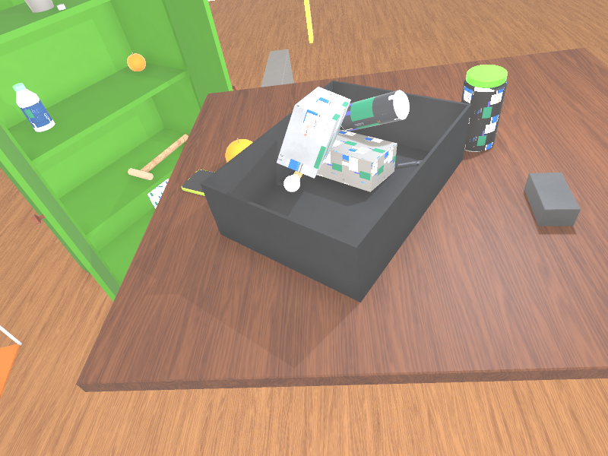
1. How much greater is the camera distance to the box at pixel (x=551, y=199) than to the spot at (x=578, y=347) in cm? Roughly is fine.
~14 cm
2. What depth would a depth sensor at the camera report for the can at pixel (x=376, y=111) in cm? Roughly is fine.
~74 cm
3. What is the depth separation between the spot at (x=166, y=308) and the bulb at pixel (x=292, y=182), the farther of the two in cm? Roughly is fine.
~14 cm
